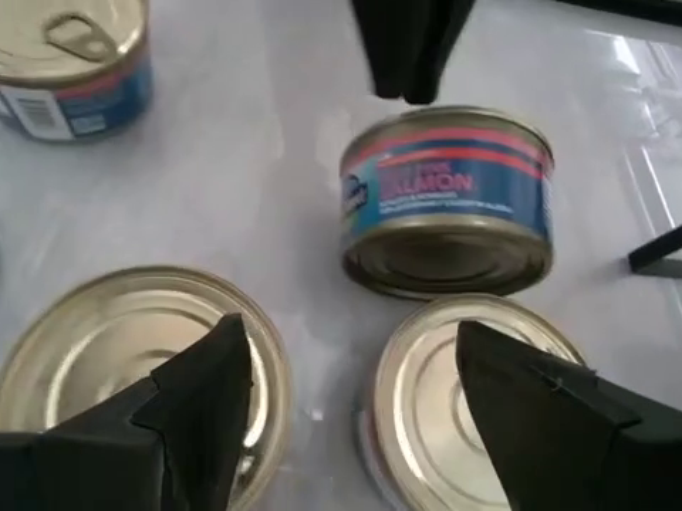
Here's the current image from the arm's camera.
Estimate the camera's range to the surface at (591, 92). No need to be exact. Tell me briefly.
The distance from the camera to the surface at (591, 92) is 0.32 m.
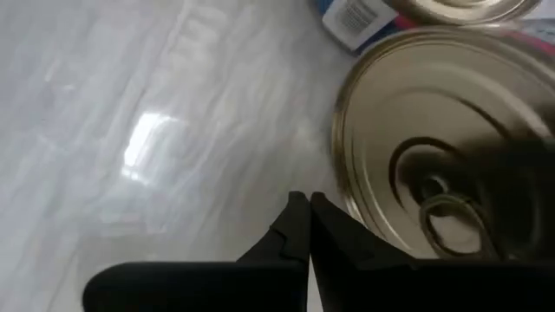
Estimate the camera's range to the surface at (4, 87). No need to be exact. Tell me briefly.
The distance from the camera to the surface at (4, 87) is 0.09 m.
